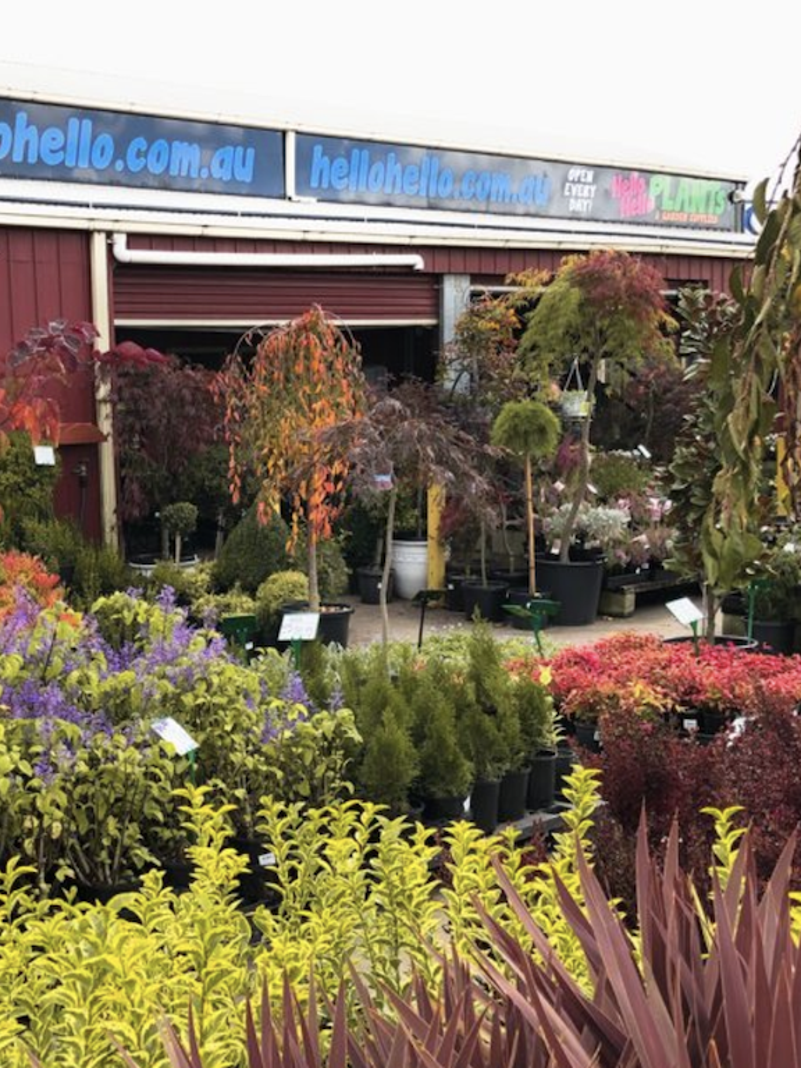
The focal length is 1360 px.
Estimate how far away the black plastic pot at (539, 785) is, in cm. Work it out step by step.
Edge pixels: (544, 750), (538, 810)
Actual size ≈ 23.8 cm
Size in the image = sqrt((544 - 538)^2 + (810 - 750)^2) = 60 px
Distance = focal length * actual size / size in the image = 1360 * 23.8 / 60 = 539.5 cm
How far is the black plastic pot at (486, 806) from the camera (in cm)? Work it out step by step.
Edge pixels: (486, 780), (484, 831)
Actual size ≈ 18.8 cm
Size in the image = sqrt((486 - 484)^2 + (831 - 780)^2) = 51 px
Distance = focal length * actual size / size in the image = 1360 * 18.8 / 51 = 501.3 cm
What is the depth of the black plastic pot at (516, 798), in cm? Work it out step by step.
Edge pixels: (517, 769), (511, 822)
Actual size ≈ 20.3 cm
Size in the image = sqrt((517 - 511)^2 + (822 - 769)^2) = 53 px
Distance = focal length * actual size / size in the image = 1360 * 20.3 / 53 = 520.9 cm
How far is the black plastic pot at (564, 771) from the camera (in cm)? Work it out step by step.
Edge pixels: (568, 741), (559, 802)
Actual size ≈ 24.9 cm
Size in the image = sqrt((568 - 559)^2 + (802 - 741)^2) = 62 px
Distance = focal length * actual size / size in the image = 1360 * 24.9 / 62 = 546.2 cm
